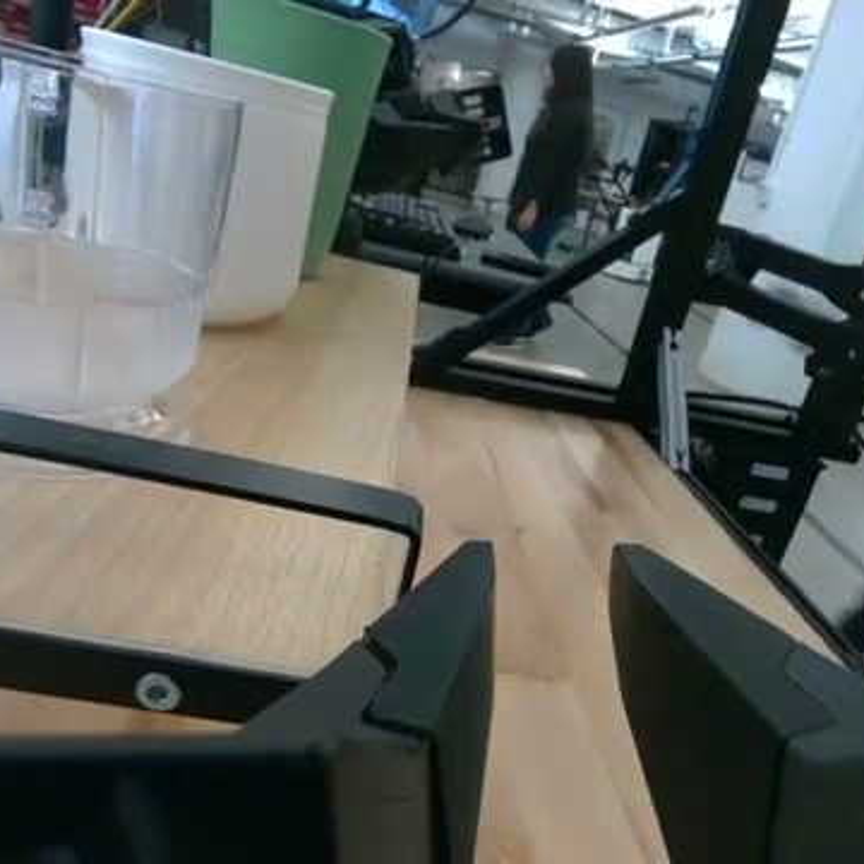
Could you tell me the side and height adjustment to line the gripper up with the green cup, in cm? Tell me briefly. Adjust 11.5 centimetres left and 11.3 centimetres up.
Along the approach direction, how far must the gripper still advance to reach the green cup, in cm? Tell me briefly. The green cup: 33.3 centimetres.
